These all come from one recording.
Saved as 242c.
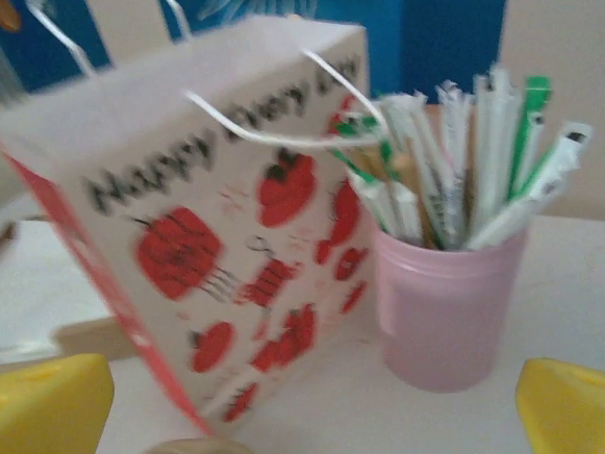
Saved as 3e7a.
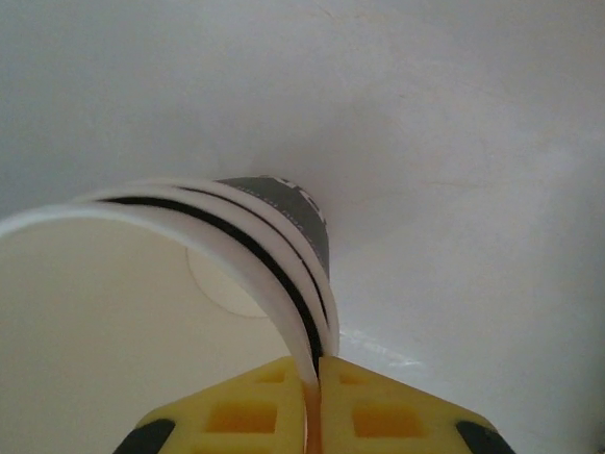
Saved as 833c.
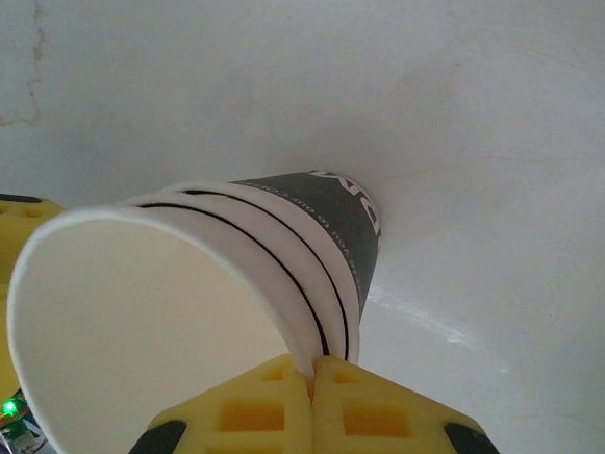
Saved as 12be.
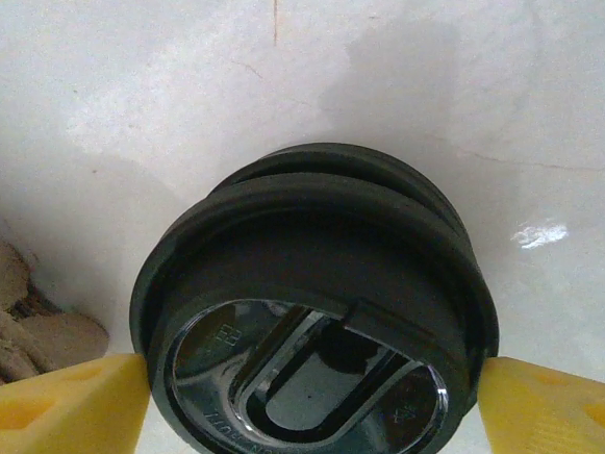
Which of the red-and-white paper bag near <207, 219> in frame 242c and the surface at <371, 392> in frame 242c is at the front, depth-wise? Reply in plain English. The red-and-white paper bag near <207, 219> in frame 242c is closer.
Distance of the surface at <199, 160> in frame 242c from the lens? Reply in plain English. Depth: 0.210 m.
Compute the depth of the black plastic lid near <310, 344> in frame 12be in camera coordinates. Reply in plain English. Roughly 0.080 m.
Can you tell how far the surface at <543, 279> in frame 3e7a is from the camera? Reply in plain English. 0.210 m, roughly.
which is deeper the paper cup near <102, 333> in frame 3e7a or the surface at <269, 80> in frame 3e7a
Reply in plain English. The surface at <269, 80> in frame 3e7a, by depth.
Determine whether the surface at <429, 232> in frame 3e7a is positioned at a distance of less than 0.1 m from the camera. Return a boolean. false
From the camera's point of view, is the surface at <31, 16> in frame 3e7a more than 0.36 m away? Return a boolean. false
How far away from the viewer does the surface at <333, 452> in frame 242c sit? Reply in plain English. Its depth is about 0.314 m.
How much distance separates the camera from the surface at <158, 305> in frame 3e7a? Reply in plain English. Its depth is about 0.161 m.
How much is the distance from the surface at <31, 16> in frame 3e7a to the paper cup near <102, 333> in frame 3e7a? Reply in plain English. Best guess: 0.180 m.
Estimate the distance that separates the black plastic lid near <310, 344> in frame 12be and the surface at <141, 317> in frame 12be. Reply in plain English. I'd say 0.042 m.
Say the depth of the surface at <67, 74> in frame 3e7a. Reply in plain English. 0.217 m.
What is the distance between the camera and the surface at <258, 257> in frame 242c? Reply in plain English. The camera is 0.274 m from the surface at <258, 257> in frame 242c.
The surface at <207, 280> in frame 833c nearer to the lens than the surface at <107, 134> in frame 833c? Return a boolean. true
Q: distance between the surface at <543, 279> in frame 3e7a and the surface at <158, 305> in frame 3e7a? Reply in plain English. Just about 0.189 m.
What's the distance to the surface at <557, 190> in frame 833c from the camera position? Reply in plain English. About 0.189 m.
